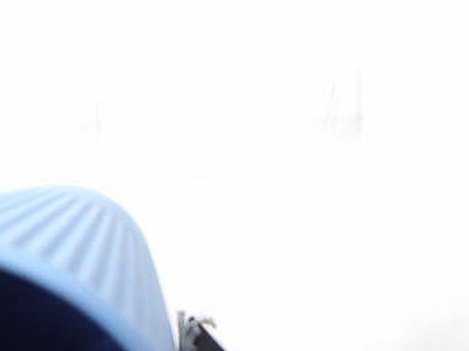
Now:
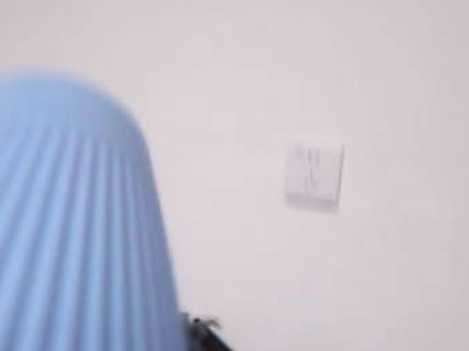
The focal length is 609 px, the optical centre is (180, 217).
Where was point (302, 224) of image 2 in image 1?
[335, 154]
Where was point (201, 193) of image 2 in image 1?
[226, 141]
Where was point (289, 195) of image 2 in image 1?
[316, 127]
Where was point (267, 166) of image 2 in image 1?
[289, 101]
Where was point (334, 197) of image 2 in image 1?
[363, 120]
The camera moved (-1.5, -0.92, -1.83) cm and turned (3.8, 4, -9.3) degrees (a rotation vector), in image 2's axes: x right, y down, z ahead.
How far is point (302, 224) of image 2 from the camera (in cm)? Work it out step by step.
In image 1: (335, 154)
Lens distortion: small
With the camera's turn undone = (335, 154) rotated by (-3.8, -4, 9.3) degrees = (295, 217)
Parallax in x = 295 - 302 = -7 px, too small to triangulate
Estimated depth ~ 90.5 cm
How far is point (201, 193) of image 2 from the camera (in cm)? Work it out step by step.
In image 1: (226, 141)
Lens distortion: small
With the camera's turn undone = (226, 141) rotated by (-3.8, -4, 9.3) degrees = (192, 187)
Parallax in x = 192 - 201 = -9 px, too small to triangulate
Estimated depth ~ 102.0 cm
